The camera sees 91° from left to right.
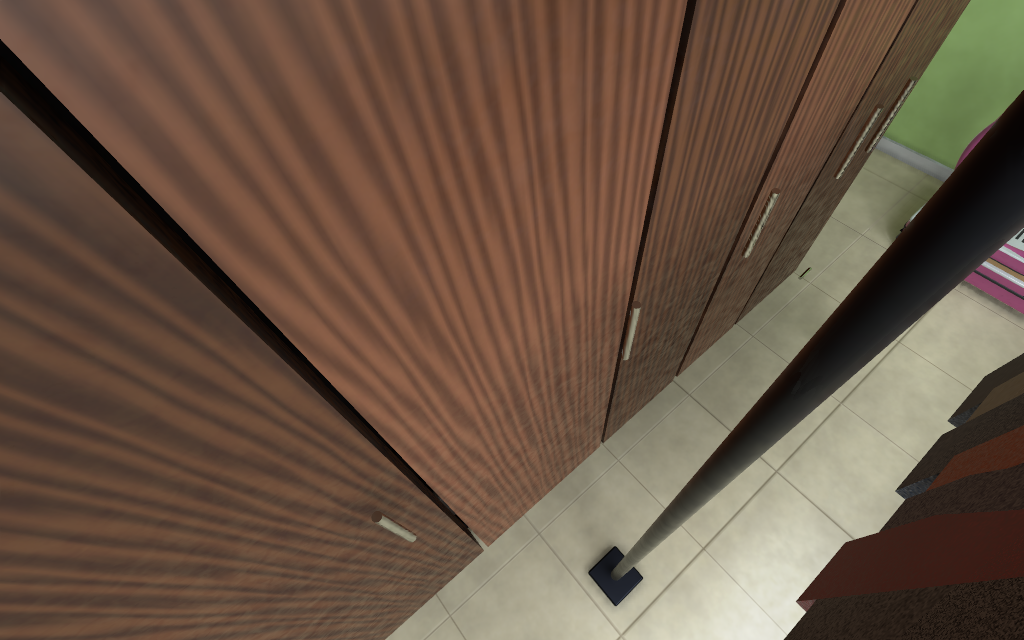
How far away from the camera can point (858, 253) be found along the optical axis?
9.062ft

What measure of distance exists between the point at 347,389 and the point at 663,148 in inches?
25.21

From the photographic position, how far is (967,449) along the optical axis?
46.83 inches

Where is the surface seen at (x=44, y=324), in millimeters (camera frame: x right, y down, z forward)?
(-360, 3, 388)

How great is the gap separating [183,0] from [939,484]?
1.56 meters

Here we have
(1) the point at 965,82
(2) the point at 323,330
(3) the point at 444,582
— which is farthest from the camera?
(1) the point at 965,82

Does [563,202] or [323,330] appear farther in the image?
[563,202]

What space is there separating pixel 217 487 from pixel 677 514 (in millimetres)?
707

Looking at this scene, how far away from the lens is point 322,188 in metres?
0.47

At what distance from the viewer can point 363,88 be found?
0.43 meters

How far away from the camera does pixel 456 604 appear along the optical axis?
205.6 cm

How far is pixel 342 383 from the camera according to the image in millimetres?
687

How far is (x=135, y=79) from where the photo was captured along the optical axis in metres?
0.33

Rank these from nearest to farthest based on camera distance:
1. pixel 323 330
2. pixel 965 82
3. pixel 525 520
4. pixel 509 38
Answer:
pixel 509 38, pixel 323 330, pixel 525 520, pixel 965 82

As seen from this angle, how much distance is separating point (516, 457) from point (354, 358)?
2.971 ft

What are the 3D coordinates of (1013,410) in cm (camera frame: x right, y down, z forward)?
(114.6, 20.7, 115.2)

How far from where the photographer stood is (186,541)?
2.256 ft

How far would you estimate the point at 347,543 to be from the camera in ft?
3.48

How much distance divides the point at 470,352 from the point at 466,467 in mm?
485

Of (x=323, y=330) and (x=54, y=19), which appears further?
(x=323, y=330)

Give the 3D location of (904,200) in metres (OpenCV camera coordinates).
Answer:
(2.274, -0.692, 2.923)

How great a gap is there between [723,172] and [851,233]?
2275mm

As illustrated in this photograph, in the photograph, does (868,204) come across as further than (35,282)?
Yes
